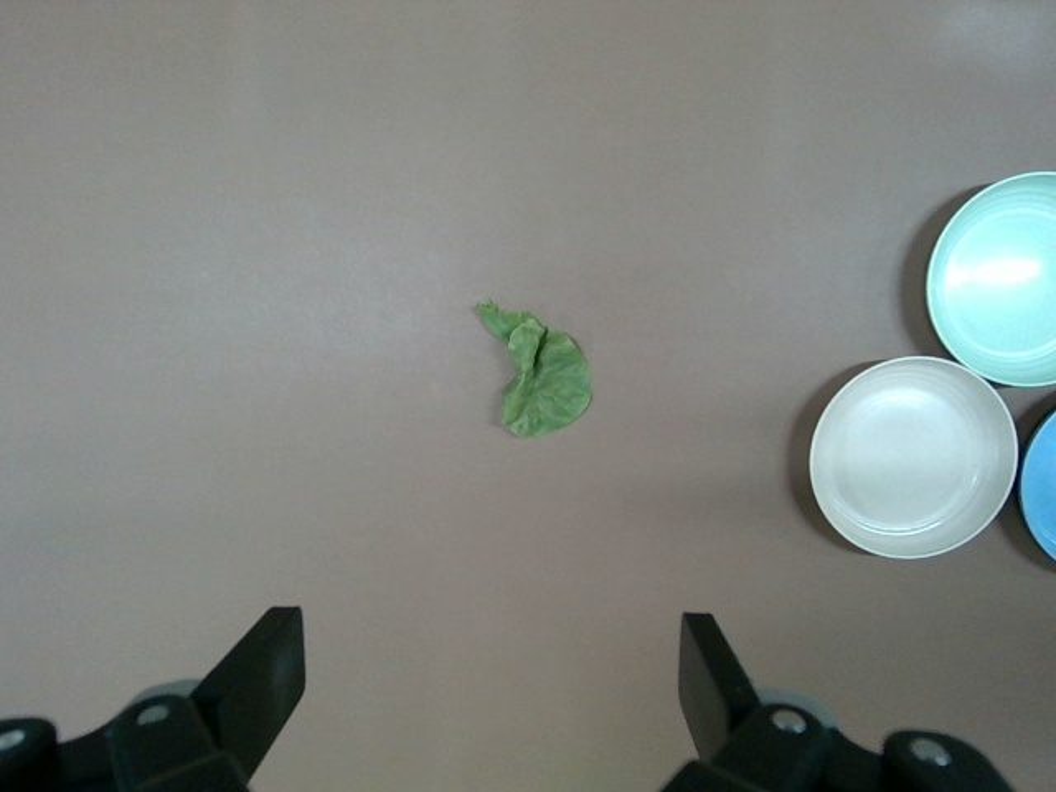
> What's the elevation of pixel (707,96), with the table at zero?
about 0.0 centimeters
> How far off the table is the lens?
about 63.5 centimeters
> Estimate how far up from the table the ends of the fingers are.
about 47.8 centimeters
